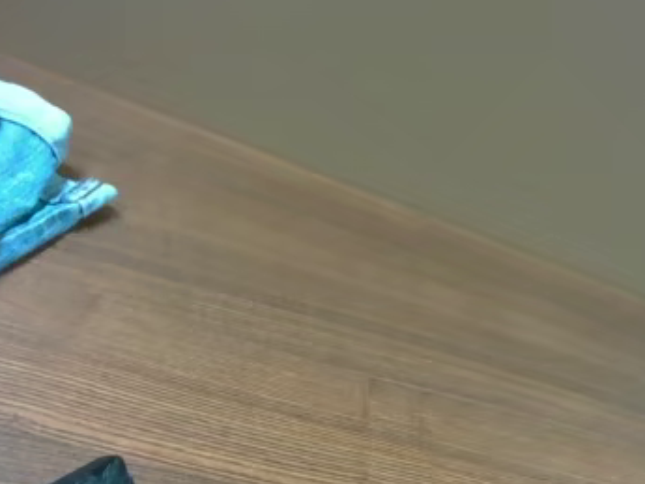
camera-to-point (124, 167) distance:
50.3 centimeters.
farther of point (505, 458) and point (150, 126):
Point (150, 126).
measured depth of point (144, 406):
31.4 centimeters.
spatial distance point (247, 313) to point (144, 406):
10.3 centimeters.
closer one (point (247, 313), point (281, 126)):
Point (247, 313).
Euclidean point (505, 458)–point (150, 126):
41.6 centimeters.
